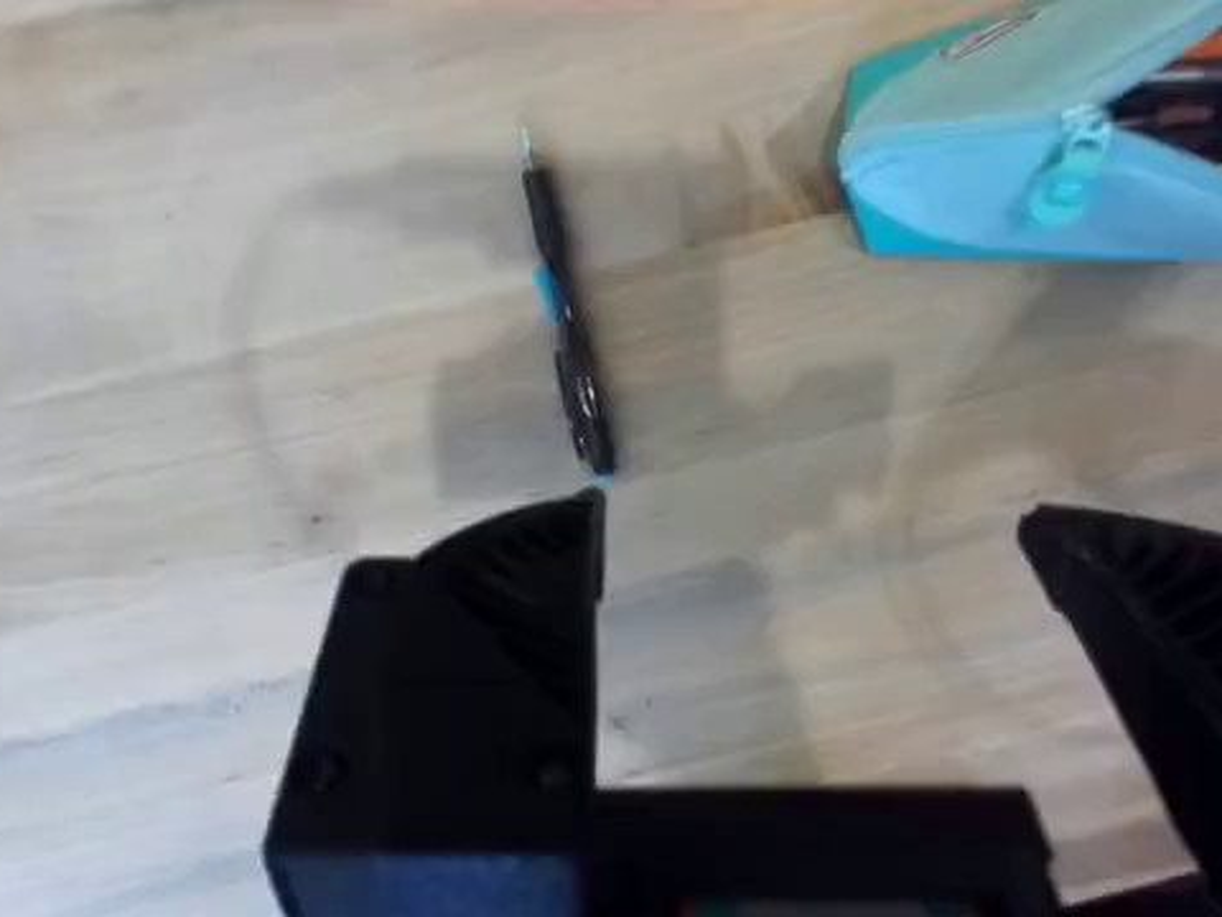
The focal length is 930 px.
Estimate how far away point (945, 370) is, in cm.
41.0
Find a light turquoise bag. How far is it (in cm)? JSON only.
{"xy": [996, 169], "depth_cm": 32.0}
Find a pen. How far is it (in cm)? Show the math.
Location: (553, 278)
Edge pixels: (525, 130), (602, 478)
Span in the image = sqrt((602 - 525)^2 + (478 - 130)^2) = 356 px
Actual span ≈ 14.9 cm
Distance = focal length * actual span / span in the image = 930 * 14.9 / 356 = 38.9 cm
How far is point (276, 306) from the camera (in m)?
0.386
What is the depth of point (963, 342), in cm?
40.9
